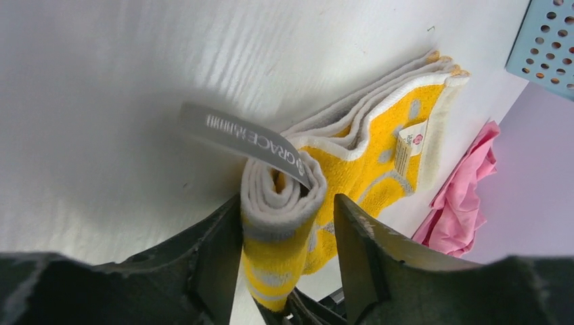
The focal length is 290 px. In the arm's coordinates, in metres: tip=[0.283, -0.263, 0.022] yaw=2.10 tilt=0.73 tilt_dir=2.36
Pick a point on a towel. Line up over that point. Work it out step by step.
Towel: at (343, 139)
Spot straight below the gripper: (267, 182)
Error right in the image ~ 0.037 m
Error up in the image ~ 0.022 m
Image right, in the arm's axes = (cos(yaw), sin(yaw)) = (cos(2.10), sin(2.10)) = (-0.505, 0.863)
Image up, in the arm's axes = (-sin(yaw), cos(yaw)) = (-0.863, -0.505)
Move = error right * image right + error up * image up = 0.037 * (-0.505, 0.863) + 0.022 * (-0.863, -0.505) = (-0.038, 0.021) m
Goal = tip + move = (0.283, -0.263) + (-0.038, 0.021) = (0.245, -0.242) m
Length of the move = sqrt((-0.038)**2 + 0.021**2) = 0.043 m
Lined up before moving (within 0.02 m)? 0.043 >= 0.02, so no
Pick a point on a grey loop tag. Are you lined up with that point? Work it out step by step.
Grey loop tag: at (212, 125)
Spot straight below the gripper: (267, 182)
Error right in the image ~ -0.028 m
Error up in the image ~ 0.053 m
Image right, in the arm's axes = (cos(yaw), sin(yaw)) = (cos(2.10), sin(2.10)) = (-0.505, 0.863)
Image up, in the arm's axes = (-sin(yaw), cos(yaw)) = (-0.863, -0.505)
Move = error right * image right + error up * image up = -0.028 * (-0.505, 0.863) + 0.053 * (-0.863, -0.505) = (-0.032, -0.051) m
Goal = tip + move = (0.283, -0.263) + (-0.032, -0.051) = (0.251, -0.314) m
Length of the move = sqrt((-0.032)**2 + (-0.051)**2) = 0.060 m
Lined up (within 0.02 m)? 0.060 >= 0.02, so no
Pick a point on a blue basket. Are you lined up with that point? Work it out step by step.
Blue basket: at (541, 60)
Spot straight below the gripper: (267, 182)
Error right in the image ~ 0.354 m
Error up in the image ~ -0.013 m, after correcting for the viewing angle (in raw pixels, the point is above the landing spot)
Image right, in the arm's axes = (cos(yaw), sin(yaw)) = (cos(2.10), sin(2.10)) = (-0.505, 0.863)
Image up, in the arm's axes = (-sin(yaw), cos(yaw)) = (-0.863, -0.505)
Move = error right * image right + error up * image up = 0.354 * (-0.505, 0.863) + (-0.013) * (-0.863, -0.505) = (-0.168, 0.312) m
Goal = tip + move = (0.283, -0.263) + (-0.168, 0.312) = (0.115, 0.049) m
Length of the move = sqrt((-0.168)**2 + 0.312**2) = 0.354 m
Lined up (within 0.02 m)? 0.354 >= 0.02, so no
